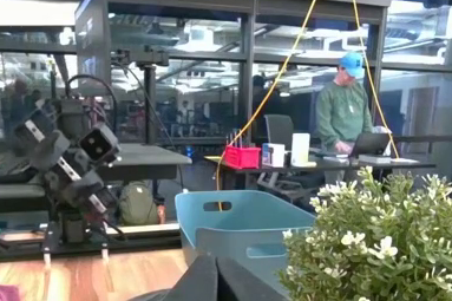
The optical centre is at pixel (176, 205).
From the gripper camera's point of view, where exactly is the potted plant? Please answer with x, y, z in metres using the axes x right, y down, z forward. (0.167, 0.049, 0.284)
